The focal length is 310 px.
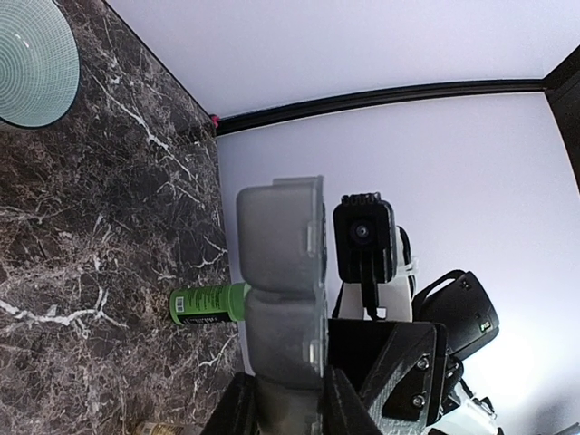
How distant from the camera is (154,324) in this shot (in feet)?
1.109

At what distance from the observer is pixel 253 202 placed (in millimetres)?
73

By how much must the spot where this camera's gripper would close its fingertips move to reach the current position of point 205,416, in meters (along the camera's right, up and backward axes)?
(-0.118, -0.244, -0.303)

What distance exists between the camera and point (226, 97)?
2.123ft

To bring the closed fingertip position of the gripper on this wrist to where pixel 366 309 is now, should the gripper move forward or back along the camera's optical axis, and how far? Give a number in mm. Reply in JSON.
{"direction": "forward", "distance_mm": 105}

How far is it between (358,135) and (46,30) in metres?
0.676

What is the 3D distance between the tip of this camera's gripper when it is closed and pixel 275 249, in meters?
0.051

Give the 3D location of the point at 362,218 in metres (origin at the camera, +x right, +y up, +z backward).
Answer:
(0.048, 0.000, -0.181)

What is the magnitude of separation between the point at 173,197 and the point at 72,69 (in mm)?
277

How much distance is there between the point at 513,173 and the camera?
0.638 m

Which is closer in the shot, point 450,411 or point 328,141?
point 450,411

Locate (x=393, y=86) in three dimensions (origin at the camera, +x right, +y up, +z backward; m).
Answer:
(0.278, 0.328, -0.693)

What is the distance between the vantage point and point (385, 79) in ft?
2.161

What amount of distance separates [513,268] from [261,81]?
2.392 ft

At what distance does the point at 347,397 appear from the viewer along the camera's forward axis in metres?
0.071

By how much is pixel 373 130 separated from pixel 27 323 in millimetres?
750

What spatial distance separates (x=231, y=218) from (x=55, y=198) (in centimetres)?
50.1

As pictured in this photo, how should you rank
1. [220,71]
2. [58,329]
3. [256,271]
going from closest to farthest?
[256,271], [58,329], [220,71]

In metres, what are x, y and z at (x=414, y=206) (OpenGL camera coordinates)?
(0.315, 0.030, -0.695)

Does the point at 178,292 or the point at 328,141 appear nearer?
the point at 178,292

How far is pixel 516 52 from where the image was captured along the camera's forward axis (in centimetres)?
52.2

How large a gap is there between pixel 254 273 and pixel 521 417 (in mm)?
931

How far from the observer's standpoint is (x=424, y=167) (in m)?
0.685

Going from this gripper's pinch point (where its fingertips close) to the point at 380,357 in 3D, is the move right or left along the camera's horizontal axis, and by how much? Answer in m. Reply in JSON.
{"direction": "right", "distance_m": 0.042}

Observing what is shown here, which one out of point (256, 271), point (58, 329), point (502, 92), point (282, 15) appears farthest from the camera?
point (502, 92)

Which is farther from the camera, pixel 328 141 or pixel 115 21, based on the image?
pixel 328 141

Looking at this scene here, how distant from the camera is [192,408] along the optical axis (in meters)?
0.369
